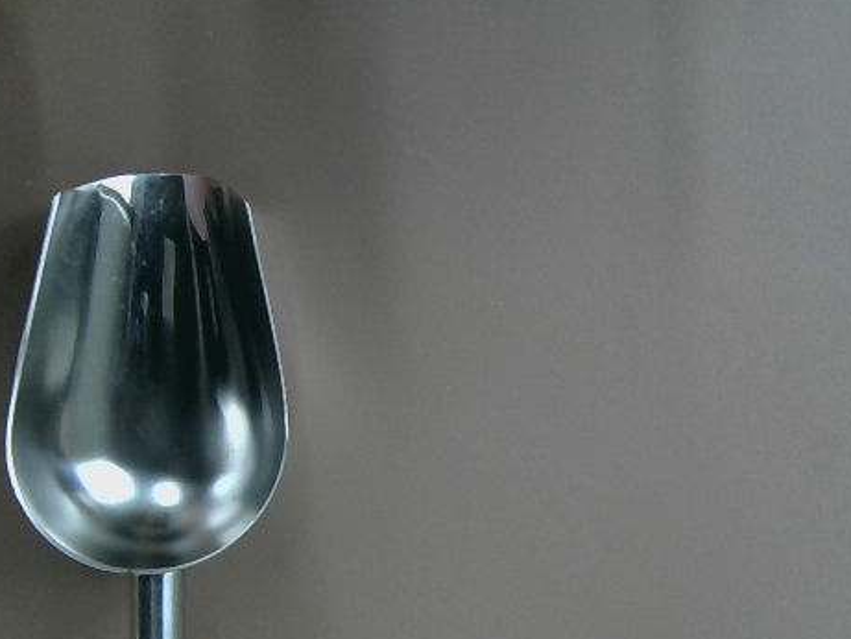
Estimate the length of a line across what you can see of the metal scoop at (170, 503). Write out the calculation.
Actual size ≈ 8.7 cm
Edges: (10, 476), (260, 518)
Size in the image = sqrt((260 - 10)^2 + (518 - 476)^2) = 254 px
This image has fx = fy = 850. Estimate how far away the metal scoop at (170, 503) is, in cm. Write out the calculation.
Distance from the camera = focal length * actual size / size in the image = 850 * 8.7 / 254 = 29.1 cm
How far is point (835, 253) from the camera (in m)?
0.363
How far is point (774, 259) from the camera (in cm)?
36.1
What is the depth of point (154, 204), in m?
0.319
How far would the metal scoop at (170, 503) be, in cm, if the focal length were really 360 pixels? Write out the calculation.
Distance from the camera = focal length * actual size / size in the image = 360 * 8.7 / 254 = 12.3 cm
